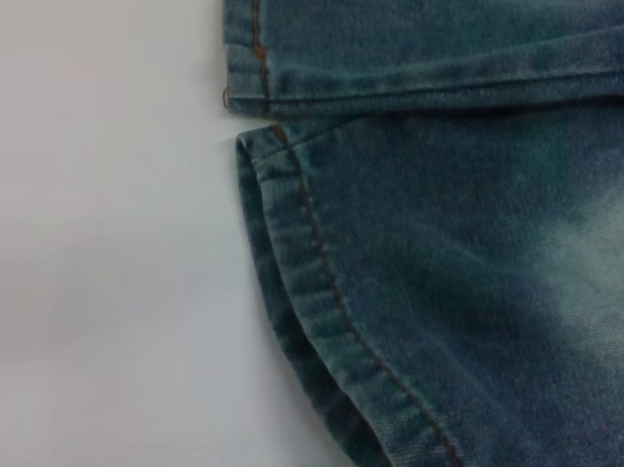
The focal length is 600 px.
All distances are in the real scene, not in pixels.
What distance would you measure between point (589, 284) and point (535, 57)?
86mm

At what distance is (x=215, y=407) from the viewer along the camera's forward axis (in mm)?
220

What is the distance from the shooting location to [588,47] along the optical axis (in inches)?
8.87

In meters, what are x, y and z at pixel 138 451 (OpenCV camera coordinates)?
(-0.062, 0.078, 0.217)

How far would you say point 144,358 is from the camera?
22.5 centimetres

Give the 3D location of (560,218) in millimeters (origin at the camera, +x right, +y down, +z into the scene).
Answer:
(90, -5, 223)

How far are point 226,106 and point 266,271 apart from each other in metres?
0.070

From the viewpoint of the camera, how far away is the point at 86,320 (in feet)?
0.751

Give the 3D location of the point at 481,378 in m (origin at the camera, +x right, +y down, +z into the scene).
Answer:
(0.059, 0.051, 0.213)

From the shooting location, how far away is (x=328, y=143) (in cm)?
23.6

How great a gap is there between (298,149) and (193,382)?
0.316 ft

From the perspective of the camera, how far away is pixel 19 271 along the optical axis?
0.769 ft

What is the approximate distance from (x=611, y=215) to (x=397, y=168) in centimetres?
7.9

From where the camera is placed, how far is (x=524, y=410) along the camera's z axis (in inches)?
8.24

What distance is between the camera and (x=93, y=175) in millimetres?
241

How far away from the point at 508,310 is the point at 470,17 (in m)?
0.115

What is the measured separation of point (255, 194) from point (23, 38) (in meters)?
0.121

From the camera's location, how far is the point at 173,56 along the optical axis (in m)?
0.251
